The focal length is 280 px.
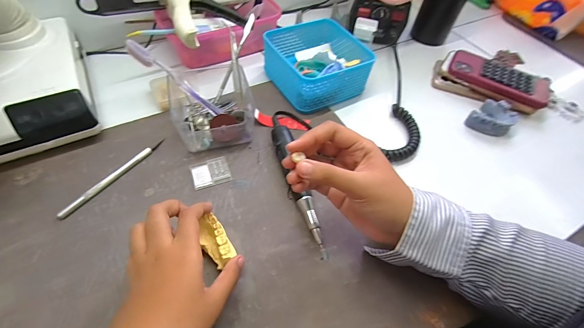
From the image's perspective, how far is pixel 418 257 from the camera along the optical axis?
0.759ft

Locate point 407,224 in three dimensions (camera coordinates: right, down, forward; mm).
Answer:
(94, 50, 232)

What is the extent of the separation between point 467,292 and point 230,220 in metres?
0.239

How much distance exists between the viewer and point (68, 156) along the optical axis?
0.345 m

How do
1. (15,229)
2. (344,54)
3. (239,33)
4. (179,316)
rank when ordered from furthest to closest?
(344,54)
(239,33)
(15,229)
(179,316)

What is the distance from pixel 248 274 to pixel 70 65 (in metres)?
0.332

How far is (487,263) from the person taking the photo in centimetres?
24.4

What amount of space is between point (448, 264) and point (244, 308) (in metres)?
0.184

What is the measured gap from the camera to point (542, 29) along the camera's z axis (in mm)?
605

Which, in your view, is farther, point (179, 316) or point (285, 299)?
point (285, 299)

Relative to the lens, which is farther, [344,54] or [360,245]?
[344,54]

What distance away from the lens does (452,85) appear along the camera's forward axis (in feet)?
1.547

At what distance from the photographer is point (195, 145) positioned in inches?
14.25

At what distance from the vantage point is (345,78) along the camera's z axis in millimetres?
407

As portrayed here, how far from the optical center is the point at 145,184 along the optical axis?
0.333 metres

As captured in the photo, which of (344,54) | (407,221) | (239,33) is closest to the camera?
(407,221)

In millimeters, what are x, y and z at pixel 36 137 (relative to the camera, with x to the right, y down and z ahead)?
(-285, -29, 317)

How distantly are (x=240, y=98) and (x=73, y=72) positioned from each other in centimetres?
20.0

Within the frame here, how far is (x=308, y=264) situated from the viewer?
0.294 m

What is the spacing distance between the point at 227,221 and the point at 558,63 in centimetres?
72.6

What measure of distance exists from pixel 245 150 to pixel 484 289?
0.954 ft

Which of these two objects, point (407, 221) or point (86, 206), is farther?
point (86, 206)

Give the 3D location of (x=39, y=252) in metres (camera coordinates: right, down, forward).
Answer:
(-0.250, 0.088, 0.281)
